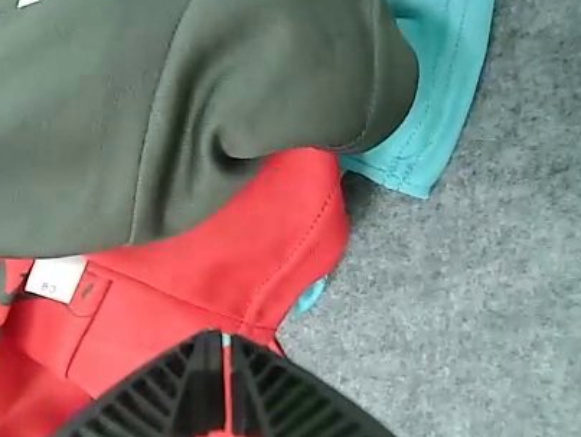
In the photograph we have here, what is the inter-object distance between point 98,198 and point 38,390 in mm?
122

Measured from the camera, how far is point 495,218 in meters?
0.26

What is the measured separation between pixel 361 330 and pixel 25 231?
5.49 inches

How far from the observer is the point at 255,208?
0.21 meters

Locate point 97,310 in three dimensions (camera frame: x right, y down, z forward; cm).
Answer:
(-7.0, 3.3, 23.1)

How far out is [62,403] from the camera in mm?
272

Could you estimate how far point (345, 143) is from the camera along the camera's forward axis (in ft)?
0.64

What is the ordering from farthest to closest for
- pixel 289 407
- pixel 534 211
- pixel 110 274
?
pixel 534 211
pixel 110 274
pixel 289 407

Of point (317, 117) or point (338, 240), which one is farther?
point (338, 240)

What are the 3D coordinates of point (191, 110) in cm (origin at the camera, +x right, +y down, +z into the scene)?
(-2.9, -3.1, 18.7)

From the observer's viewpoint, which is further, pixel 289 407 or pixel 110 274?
pixel 110 274

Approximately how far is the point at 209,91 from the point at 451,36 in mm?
102

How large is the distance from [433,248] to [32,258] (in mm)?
150

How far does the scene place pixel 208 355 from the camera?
124mm

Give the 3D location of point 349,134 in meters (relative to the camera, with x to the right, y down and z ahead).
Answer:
(0.017, -0.024, 0.191)

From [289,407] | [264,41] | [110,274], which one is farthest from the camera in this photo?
[110,274]

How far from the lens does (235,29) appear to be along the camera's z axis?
0.18m

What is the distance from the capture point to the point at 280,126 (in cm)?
18.3

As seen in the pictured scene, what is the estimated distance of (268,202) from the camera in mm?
211

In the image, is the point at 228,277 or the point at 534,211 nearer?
the point at 228,277

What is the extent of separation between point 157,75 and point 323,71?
0.153 feet

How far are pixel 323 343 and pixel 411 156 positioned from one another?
8.5 cm

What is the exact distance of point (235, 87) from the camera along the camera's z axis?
7.24 inches
